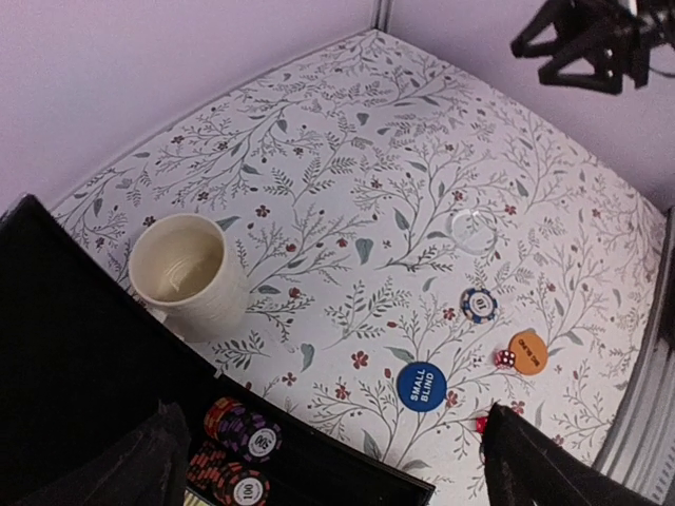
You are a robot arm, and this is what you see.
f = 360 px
If you measured from the camera, how much farther would pixel column 273, row 59 be than pixel column 533, row 162?
9.5 centimeters
Between pixel column 211, row 305 and pixel column 428, row 42, which is further from where the shot was taken?
pixel column 428, row 42
Please tell me the depth of pixel column 135, row 320 as seen from the camera.
21.6 centimeters
depth from camera for pixel column 449, row 93
56.1 centimeters
